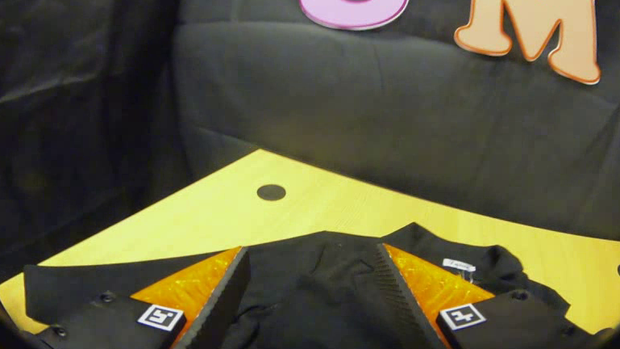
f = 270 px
The segment joining the surface at <187, 203> and the surface at <357, 95> has a length of 423 millimeters.
In the real scene, the surface at <493, 141> and the surface at <455, 112> are separated by 106 millimeters, point to point.
In this photo, of the surface at <321, 119> and the surface at <493, 141>, the more distant one is the surface at <321, 119>.
